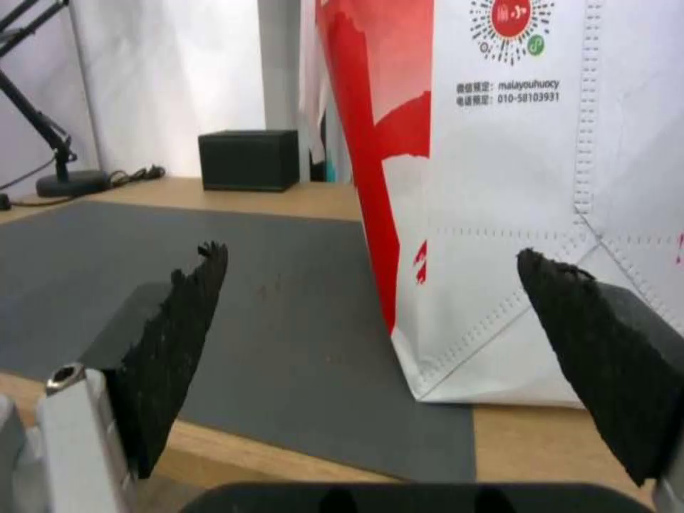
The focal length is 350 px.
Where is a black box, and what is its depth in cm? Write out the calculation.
Location: (243, 159)
Endpoints: (200, 160), (298, 160)
Span in pixels = 298 - 200 = 98 px
True span ~ 22.7 cm
Depth = focal length * true span / span in pixels = 350 * 22.7 / 98 = 81.1 cm
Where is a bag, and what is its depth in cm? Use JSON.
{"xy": [511, 125], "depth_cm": 21.4}
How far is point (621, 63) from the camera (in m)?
0.20
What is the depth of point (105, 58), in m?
0.94
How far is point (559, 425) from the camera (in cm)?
25.3
